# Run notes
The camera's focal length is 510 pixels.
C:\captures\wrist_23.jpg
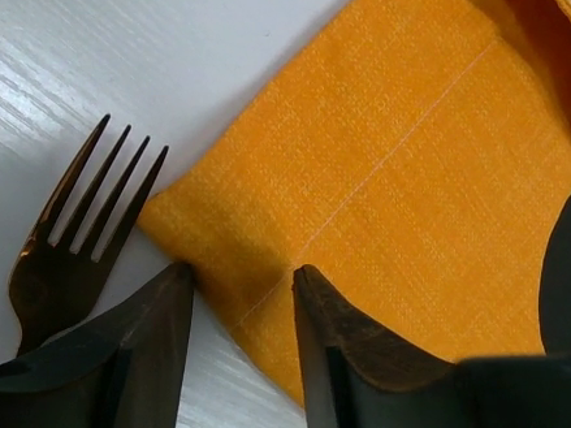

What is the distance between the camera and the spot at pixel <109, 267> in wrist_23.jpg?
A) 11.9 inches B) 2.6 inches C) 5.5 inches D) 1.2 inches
C
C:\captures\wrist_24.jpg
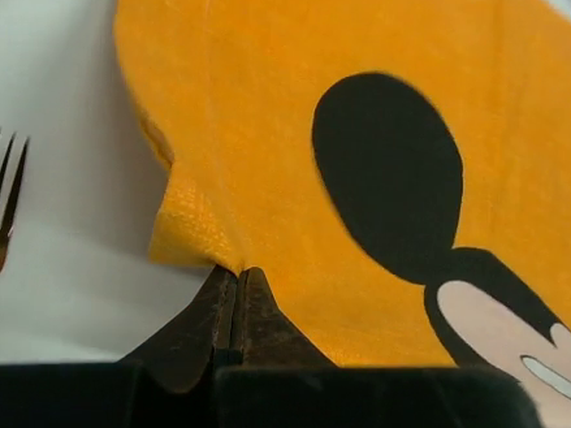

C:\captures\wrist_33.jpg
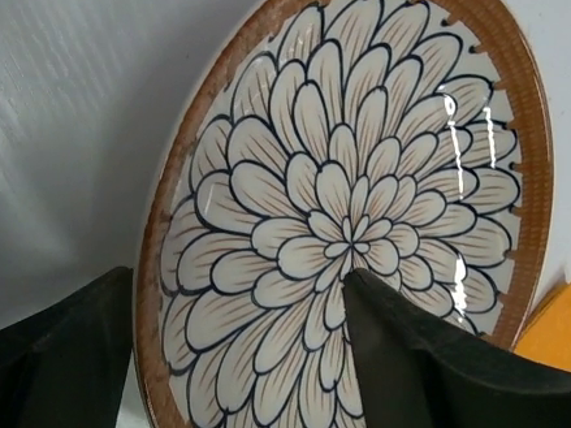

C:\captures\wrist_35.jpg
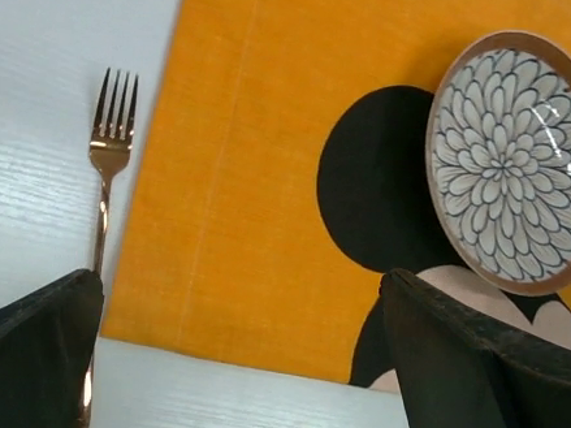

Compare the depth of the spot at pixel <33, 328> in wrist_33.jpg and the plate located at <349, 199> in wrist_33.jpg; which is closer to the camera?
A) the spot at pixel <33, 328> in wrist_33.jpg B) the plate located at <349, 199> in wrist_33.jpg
A
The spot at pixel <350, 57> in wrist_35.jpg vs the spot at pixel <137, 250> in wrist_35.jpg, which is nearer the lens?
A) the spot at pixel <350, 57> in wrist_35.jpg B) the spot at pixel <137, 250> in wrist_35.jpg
B
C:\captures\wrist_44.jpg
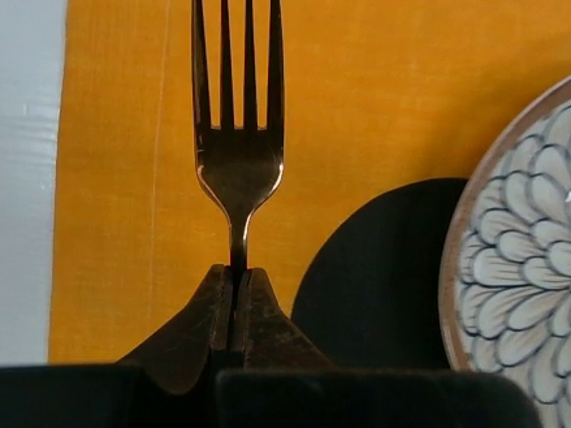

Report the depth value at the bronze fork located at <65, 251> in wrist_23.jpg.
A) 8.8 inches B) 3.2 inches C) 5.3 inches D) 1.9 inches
C
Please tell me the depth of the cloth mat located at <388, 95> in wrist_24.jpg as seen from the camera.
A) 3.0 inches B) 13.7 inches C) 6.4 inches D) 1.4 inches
B
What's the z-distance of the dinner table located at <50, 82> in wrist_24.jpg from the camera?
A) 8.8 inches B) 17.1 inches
A
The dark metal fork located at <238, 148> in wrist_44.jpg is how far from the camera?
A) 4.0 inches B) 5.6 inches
B
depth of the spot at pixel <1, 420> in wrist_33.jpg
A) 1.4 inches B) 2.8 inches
B
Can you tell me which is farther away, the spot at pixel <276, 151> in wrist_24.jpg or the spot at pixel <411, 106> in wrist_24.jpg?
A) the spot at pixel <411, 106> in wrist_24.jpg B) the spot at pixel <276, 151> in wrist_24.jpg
A
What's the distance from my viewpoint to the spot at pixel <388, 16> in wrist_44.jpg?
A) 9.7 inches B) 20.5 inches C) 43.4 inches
A
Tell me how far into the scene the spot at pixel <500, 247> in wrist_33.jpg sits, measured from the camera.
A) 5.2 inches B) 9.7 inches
B
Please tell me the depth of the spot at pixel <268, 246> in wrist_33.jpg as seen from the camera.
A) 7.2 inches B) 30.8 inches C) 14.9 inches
A
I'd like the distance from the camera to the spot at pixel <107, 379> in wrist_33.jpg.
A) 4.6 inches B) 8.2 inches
A
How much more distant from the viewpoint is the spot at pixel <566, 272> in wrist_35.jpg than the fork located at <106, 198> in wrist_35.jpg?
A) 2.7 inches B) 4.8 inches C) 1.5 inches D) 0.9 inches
B
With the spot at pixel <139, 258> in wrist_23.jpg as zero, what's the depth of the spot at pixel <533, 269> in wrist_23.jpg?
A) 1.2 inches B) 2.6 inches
B
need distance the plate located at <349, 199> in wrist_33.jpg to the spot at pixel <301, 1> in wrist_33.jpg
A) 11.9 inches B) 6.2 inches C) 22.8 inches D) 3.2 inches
D
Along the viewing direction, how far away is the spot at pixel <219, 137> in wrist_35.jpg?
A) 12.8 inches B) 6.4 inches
A
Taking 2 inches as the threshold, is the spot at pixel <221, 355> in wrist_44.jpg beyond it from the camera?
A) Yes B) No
A
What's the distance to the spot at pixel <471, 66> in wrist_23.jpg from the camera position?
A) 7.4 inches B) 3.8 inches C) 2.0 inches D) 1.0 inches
A
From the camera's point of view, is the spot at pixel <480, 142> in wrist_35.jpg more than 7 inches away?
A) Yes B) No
A
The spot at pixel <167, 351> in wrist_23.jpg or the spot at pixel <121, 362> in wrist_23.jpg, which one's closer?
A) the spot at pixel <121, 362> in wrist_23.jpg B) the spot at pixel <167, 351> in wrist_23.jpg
A
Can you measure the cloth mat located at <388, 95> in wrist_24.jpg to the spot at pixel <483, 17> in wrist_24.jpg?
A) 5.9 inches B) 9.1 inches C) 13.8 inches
A
